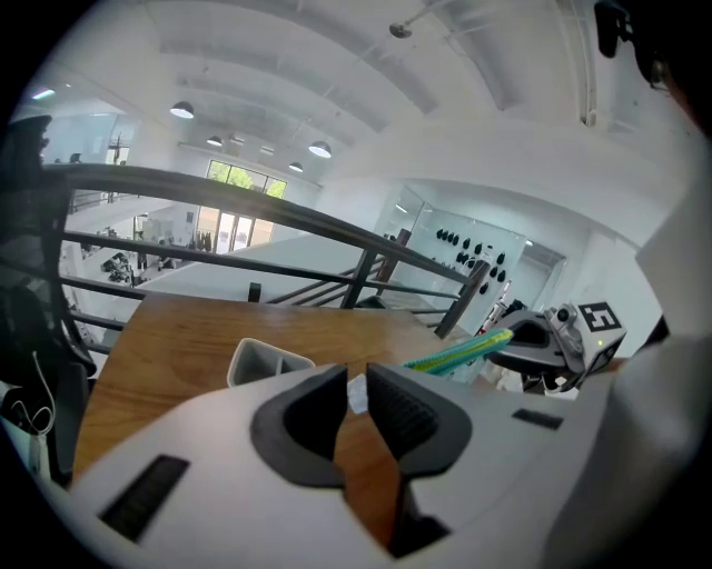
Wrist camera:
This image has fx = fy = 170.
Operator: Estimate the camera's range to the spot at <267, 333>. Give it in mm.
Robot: Around 360 mm.
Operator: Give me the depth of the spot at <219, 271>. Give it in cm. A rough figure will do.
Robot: Approximately 167 cm.
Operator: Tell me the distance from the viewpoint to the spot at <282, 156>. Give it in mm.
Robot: Roughly 4654 mm from the viewpoint.
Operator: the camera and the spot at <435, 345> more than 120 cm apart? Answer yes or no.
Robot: No.
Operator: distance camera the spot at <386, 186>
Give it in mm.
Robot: Somewhere near 3370 mm.
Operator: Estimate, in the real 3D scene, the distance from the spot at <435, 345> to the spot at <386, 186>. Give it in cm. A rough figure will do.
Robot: I get 365 cm.
